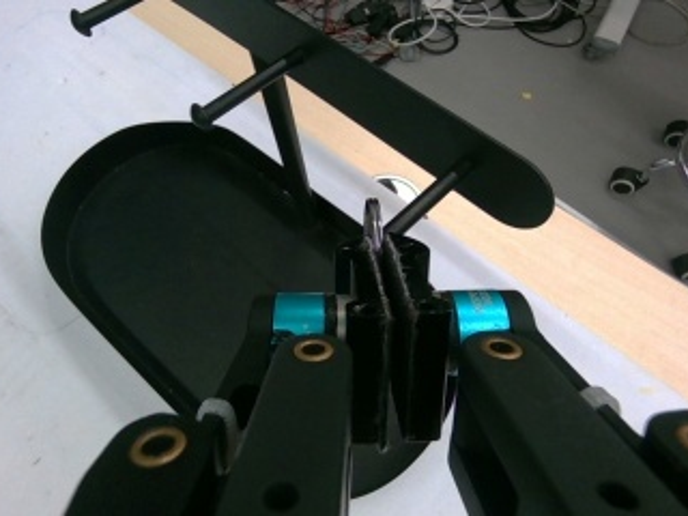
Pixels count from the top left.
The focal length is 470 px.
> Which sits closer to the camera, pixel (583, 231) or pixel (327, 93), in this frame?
The closer one is pixel (327, 93).
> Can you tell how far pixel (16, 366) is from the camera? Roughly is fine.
Approximately 0.29 metres.
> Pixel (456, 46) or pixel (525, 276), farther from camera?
Pixel (456, 46).
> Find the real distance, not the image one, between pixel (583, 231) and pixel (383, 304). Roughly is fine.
roughly 0.31 metres
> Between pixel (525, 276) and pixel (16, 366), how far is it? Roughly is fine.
roughly 0.34 metres
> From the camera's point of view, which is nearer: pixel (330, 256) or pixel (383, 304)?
Pixel (383, 304) is nearer the lens.
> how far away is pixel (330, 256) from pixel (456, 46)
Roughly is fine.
They're about 1.26 metres apart.
